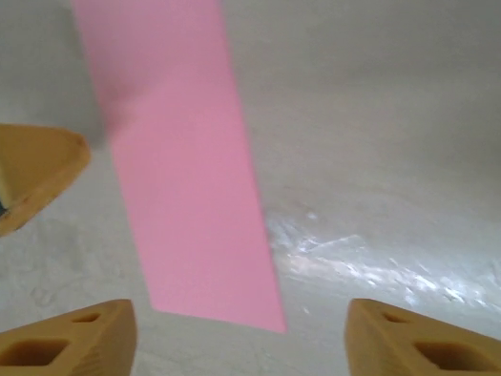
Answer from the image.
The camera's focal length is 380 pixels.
Across and up/down, how far is the pink sheet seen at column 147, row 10 from where the TCP is pointing? [centimeters]
4.7 cm left and 6.4 cm up, roughly.
Measured only along the gripper's pointing direction, how far away from the fingertips is the pink sheet? [centimeters]
Looks like 13.1 cm.
